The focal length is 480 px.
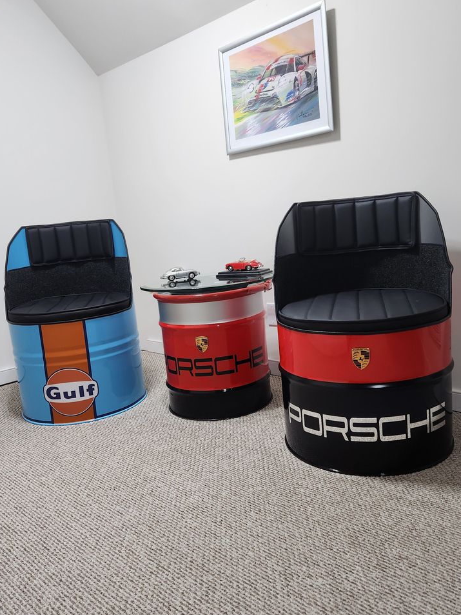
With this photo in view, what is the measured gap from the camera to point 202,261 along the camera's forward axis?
2.90 meters

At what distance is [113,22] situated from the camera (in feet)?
9.42

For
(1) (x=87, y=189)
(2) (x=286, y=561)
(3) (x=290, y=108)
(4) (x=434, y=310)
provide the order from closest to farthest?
(2) (x=286, y=561), (4) (x=434, y=310), (3) (x=290, y=108), (1) (x=87, y=189)

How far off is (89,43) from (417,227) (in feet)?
8.22

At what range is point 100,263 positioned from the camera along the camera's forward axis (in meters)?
2.53

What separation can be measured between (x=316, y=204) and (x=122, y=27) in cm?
189

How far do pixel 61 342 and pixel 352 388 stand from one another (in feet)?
4.40

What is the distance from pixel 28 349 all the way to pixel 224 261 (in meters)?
1.17

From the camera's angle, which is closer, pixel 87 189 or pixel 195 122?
pixel 195 122

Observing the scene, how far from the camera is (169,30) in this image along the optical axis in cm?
271

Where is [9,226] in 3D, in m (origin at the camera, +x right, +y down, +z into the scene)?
(-1.35, -0.49, 2.91)

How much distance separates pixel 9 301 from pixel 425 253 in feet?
6.27

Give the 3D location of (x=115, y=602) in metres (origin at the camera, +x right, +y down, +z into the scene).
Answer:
(-0.27, 0.70, 1.13)

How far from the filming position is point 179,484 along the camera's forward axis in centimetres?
161

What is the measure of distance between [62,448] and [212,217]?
1.50 m

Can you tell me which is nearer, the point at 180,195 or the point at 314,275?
the point at 314,275

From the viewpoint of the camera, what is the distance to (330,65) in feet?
6.98

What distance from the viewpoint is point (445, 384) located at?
5.08ft

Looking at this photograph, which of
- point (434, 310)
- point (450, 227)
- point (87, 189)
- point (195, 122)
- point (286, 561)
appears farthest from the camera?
point (87, 189)

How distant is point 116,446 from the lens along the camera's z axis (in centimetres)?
195

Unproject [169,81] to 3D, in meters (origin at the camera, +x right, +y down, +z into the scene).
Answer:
(-0.36, -1.33, 2.84)

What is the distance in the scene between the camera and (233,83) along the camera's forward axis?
247 centimetres

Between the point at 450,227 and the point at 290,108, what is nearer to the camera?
the point at 450,227
